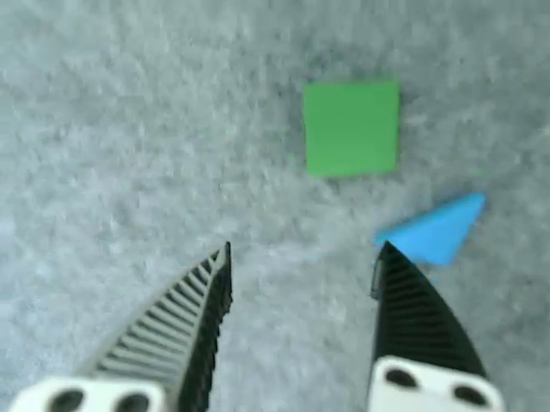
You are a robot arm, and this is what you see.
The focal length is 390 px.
1. Calculate the distance from the surface at (x=477, y=224) to the surface at (x=433, y=99). (Unit: centimetres) Format: JSON
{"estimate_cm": 6.2}
2. Distance of the surface at (x=205, y=113) from the lens, in centimetres? Format: JSON
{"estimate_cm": 14.8}
3. camera to the surface at (x=320, y=240) distance pls
(Unit: centimetres) Format: JSON
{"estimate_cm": 17.1}
4. i need the depth for the surface at (x=477, y=224)
(Unit: centimetres) Format: JSON
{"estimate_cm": 17.4}
5. Along the viewing direction, how far away is the surface at (x=433, y=99), in centimetres? Format: JSON
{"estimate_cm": 15.1}
6. Nearer to camera: the surface at (x=467, y=267), or the surface at (x=206, y=287)? Format: JSON
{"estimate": "surface at (x=206, y=287)"}
7. Give me the range from the camera to the surface at (x=45, y=185). (Unit: centimetres) Format: JSON
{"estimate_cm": 16.1}
